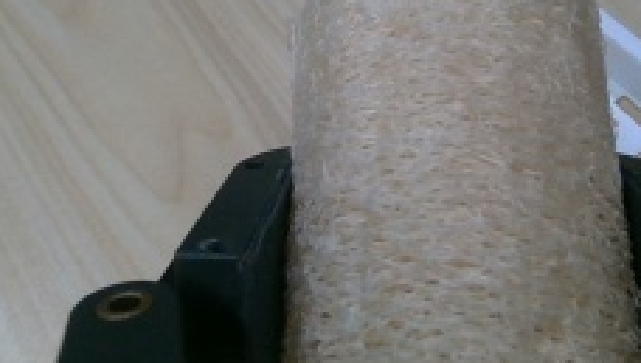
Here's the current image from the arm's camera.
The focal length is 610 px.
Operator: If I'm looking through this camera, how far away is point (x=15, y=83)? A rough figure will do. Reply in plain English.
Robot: The camera is separated from point (x=15, y=83) by 20 cm.
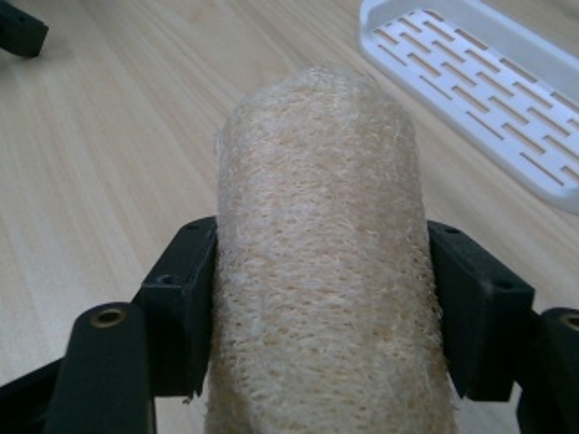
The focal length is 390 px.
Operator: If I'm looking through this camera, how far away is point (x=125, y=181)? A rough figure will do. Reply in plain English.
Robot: The camera is separated from point (x=125, y=181) by 17 cm.
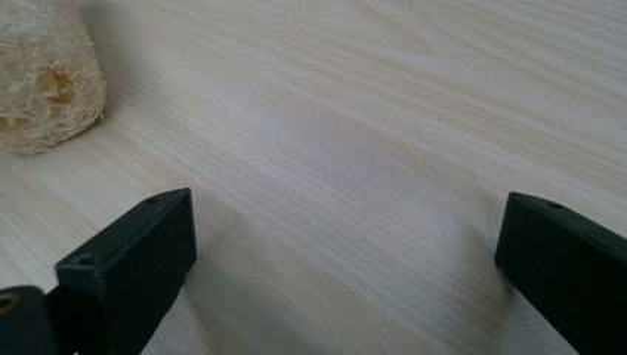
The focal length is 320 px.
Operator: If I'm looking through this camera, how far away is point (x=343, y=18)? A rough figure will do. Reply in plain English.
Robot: The camera is separated from point (x=343, y=18) by 15 cm.
